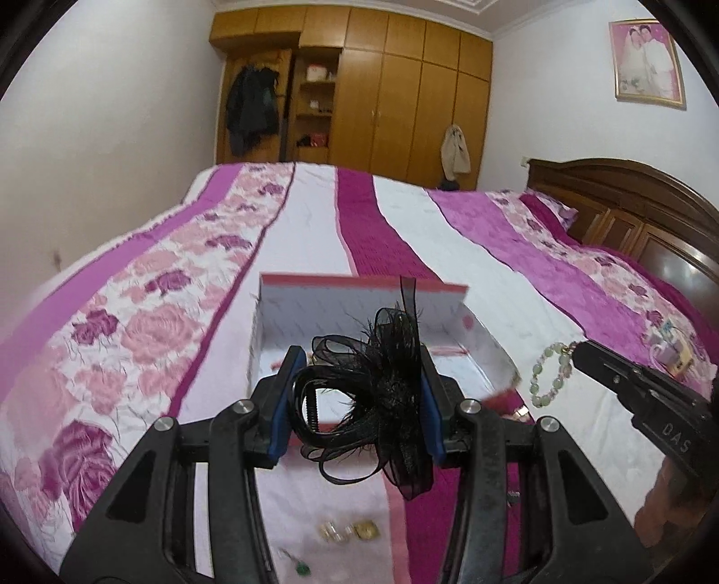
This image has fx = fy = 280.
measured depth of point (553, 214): 124.8 cm
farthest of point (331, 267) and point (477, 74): point (477, 74)
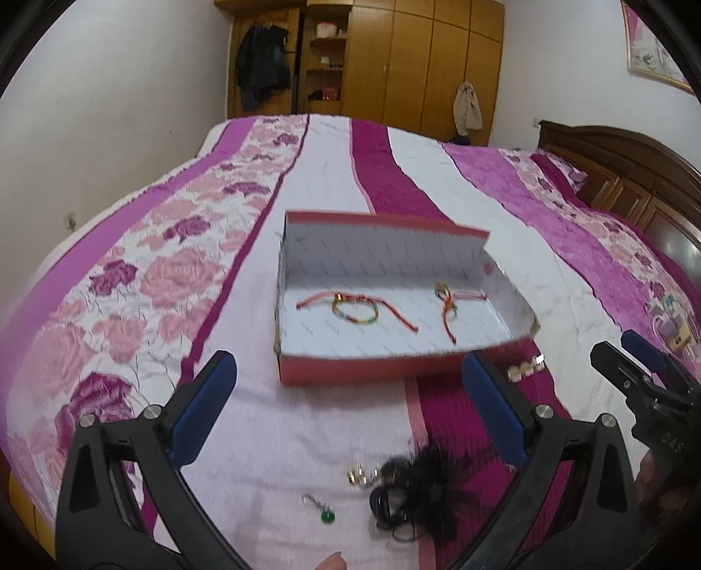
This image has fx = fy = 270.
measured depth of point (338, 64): 217.4 cm
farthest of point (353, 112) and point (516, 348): point (353, 112)
